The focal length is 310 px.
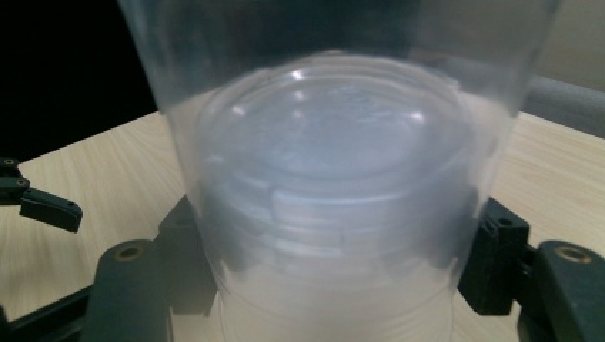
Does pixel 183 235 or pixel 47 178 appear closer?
pixel 183 235

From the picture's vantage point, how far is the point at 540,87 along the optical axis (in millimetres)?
1507

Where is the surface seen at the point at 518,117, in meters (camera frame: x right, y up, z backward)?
(0.258, 0.064, -0.364)

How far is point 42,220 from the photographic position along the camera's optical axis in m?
0.222

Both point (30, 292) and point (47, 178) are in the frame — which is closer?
point (30, 292)

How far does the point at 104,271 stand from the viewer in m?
0.059

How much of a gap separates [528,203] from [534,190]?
1.9 cm

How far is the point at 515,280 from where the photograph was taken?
0.071 m

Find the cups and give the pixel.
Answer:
[336,143]

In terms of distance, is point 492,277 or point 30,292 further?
point 30,292

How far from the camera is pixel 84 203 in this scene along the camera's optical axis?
0.319 meters

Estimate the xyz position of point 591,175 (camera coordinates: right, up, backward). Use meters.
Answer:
(0.269, -0.004, -0.285)

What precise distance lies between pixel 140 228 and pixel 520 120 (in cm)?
42.7

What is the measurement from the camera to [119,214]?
0.301 m

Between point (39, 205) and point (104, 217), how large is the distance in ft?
0.278

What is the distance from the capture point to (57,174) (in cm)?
35.9

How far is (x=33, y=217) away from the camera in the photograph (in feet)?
0.722

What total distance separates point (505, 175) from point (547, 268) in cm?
27.7
